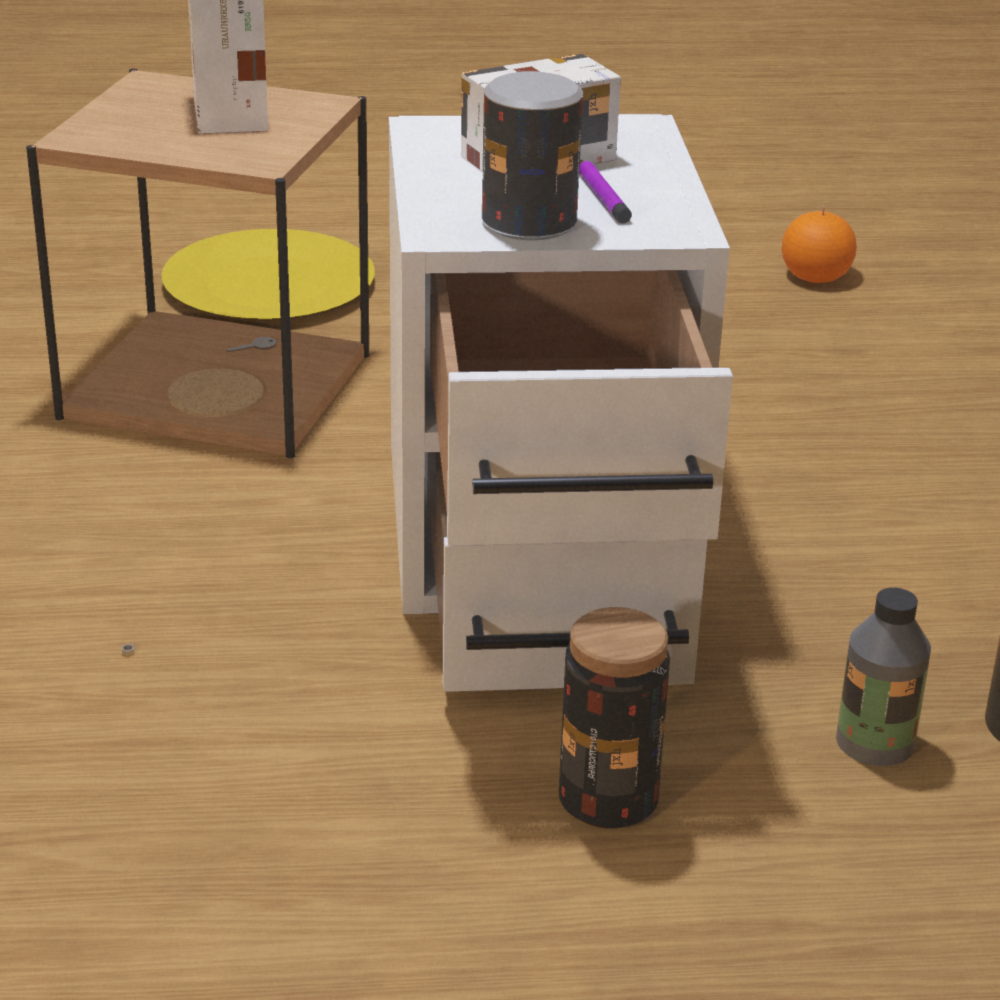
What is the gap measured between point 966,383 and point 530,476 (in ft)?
2.580

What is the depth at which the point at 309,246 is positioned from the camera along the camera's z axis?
2257 mm

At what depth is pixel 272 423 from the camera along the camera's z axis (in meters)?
1.896

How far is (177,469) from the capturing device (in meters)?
1.848

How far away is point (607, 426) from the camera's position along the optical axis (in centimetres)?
138.3

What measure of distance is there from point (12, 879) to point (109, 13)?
6.295 feet

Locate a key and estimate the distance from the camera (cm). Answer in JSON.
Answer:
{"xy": [257, 344], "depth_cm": 203.0}

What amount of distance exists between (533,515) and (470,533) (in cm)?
4.7

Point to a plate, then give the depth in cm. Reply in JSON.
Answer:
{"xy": [252, 273], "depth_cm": 220.9}

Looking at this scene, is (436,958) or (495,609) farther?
(495,609)

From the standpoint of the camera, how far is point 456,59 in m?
2.850

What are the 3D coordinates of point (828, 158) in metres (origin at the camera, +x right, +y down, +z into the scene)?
(0.423, -0.439, 2.555)

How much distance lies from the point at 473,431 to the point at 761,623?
396 millimetres

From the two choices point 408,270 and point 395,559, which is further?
point 395,559

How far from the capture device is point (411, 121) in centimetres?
171.8

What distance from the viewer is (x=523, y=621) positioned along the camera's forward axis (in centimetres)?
150.5

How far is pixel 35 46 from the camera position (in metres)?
2.856

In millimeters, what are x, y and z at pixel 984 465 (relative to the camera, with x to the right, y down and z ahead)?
(461, -33, 1890)

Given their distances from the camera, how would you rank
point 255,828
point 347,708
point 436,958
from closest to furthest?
point 436,958, point 255,828, point 347,708
